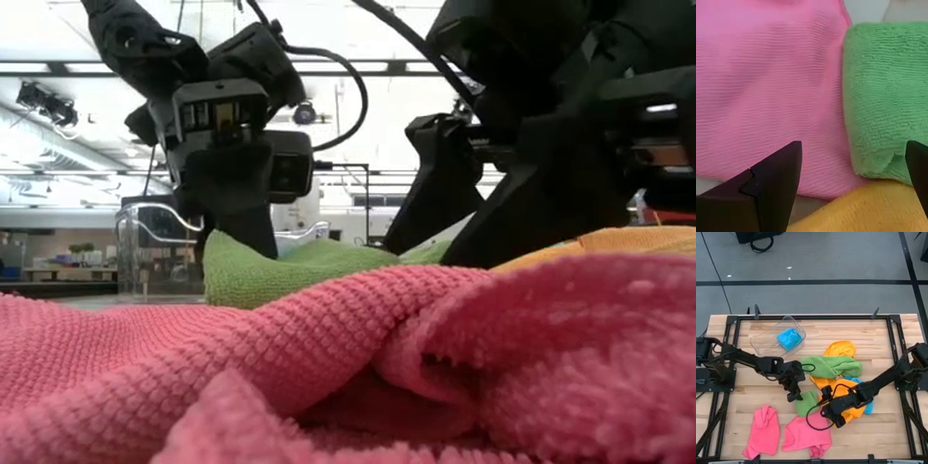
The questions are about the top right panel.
To be level with the pink towel at pixel column 730, row 83, the gripper must still advance 3.9 centimetres.
The left/right gap between the gripper fingers and the pink towel at pixel column 730, row 83 measures 7.7 centimetres to the left.
Straight-line range from the fingertips to the orange towel at pixel column 852, row 215: 4.4 centimetres.
In the gripper's frame, the pink towel at pixel column 730, row 83 sits relative to its pointing line, up or down, at 2.4 centimetres up.
